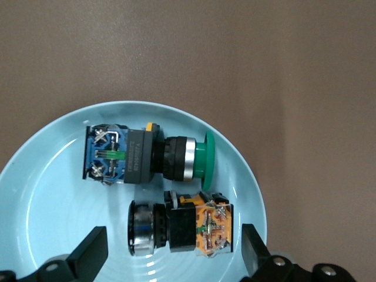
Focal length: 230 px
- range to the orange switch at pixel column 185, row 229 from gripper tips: 2.5 centimetres
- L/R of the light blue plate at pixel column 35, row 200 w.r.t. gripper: left
